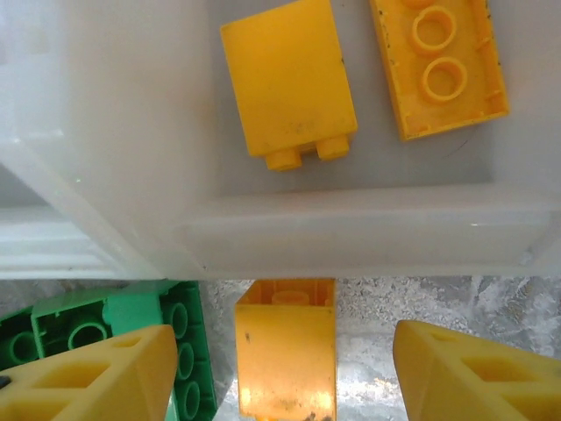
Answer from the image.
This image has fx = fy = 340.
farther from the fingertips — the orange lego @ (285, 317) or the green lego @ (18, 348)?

The green lego

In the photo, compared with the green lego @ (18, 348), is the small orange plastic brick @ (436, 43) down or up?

Up

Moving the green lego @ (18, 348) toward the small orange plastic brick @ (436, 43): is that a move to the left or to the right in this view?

Right

